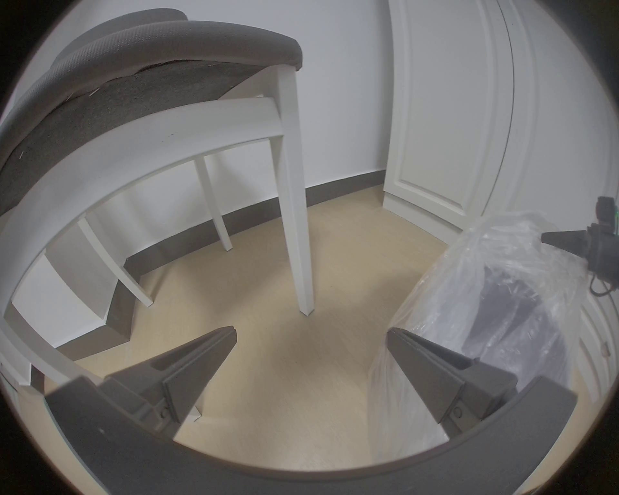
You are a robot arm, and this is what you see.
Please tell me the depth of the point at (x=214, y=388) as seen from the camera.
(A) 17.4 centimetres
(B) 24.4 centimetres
B
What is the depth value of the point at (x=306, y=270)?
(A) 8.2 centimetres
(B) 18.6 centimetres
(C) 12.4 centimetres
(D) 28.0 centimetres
D
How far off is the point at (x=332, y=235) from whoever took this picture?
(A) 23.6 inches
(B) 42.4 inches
A
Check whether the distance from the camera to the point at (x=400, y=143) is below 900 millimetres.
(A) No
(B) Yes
B
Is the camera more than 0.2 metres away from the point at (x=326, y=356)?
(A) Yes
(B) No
A
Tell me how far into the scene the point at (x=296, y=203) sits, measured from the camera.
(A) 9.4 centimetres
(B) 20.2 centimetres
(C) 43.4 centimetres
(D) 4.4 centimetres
B
